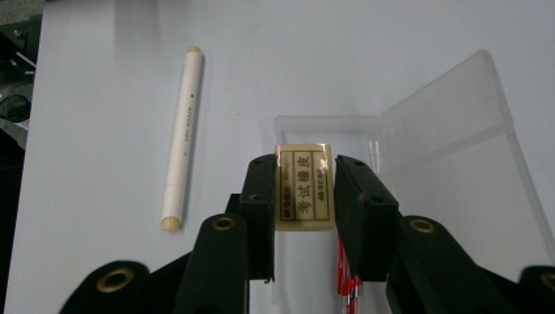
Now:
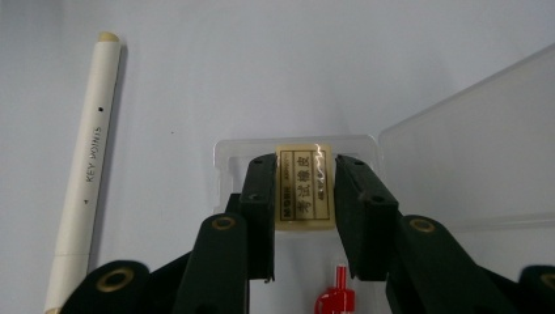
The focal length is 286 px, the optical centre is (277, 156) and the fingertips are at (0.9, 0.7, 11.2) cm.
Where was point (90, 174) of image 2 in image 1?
[187, 136]
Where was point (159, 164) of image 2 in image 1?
[230, 134]
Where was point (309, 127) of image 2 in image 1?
[331, 109]
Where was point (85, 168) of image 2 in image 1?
[184, 132]
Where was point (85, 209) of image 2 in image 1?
[184, 159]
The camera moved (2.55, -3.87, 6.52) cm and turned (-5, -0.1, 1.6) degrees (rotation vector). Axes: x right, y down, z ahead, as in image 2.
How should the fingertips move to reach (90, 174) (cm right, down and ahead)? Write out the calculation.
In image 1: (187, 136)
Lens distortion: small
With the camera's turn undone = (187, 136) rotated by (5, 0.1, -1.6) degrees = (186, 113)
Shift in x = 186 − 90 = 96 px
Pixels from centre = 186 − 277 = -91 px
Depth = (focal length × move right − pixels from centre × move ahead) / shift = (286 × 2.55 − (-91) × 6.52) / 96 = (729.3 − (-593.32)) / 96 = 1322.62 / 96 = 13.8 cm
Right of the camera = (x − centre x) × depth / focal length = (90 − 277) × 13.8 / 286 = -9.0 cm
Down from the camera = (y − centre y) × depth / focal length = (174 − 156) × 13.8 / 286 = 0.9 cm
Offset = (right, down, depth) − fingertips = (-9.0, 0.9, 13.8) − (0.9, 0.7, 11.2) = (-9.9, 0.2, 2.6) cm
Would closing now pinch that exact spot? no
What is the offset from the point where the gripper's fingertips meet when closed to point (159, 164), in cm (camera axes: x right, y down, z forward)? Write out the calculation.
In image 1: (230, 134)
Lens distortion: small
With the camera's turn undone = (230, 134) rotated by (5, 0.1, -1.6) degrees = (229, 110)
Shift in x = 229 − 159 = 70 px
Pixels from centre = 229 − 277 = -48 px
Depth = (focal length × move right − pixels from centre × move ahead) / shift = (286 × 2.55 − (-48) × 6.52) / 70 = (729.3 − (-312.96)) / 70 = 1042.26 / 70 = 14.9 cm
Right of the camera = (x − centre x) × depth / focal length = (159 − 277) × 14.9 / 286 = -6.1 cm
Down from the camera = (y − centre y) × depth / focal length = (164 − 156) × 14.9 / 286 = 0.4 cm
Offset = (right, down, depth) − fingertips = (-6.1, 0.4, 14.9) − (0.9, 0.7, 11.2) = (-7.0, -0.3, 3.7) cm
Would closing now pinch that exact spot? no
